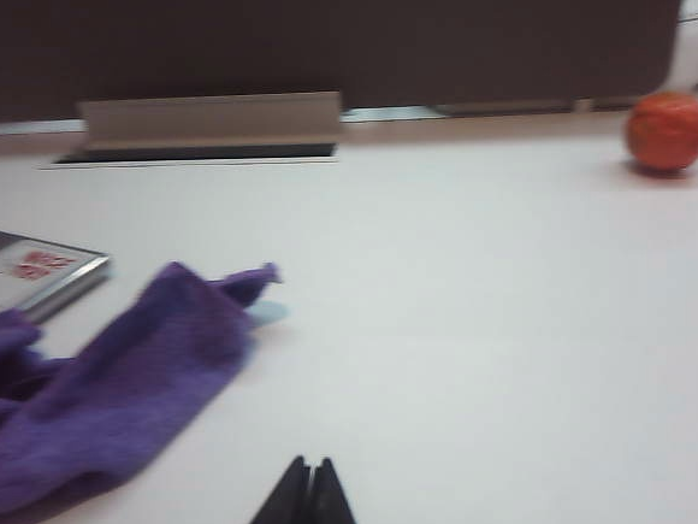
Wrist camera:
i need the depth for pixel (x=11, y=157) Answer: 30 in
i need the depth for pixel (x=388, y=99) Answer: 29 in
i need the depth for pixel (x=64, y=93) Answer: 32 in
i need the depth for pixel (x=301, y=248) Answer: 19 in
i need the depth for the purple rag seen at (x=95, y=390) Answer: 12 in
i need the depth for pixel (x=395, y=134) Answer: 28 in
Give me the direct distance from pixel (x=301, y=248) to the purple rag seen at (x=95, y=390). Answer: 8 in
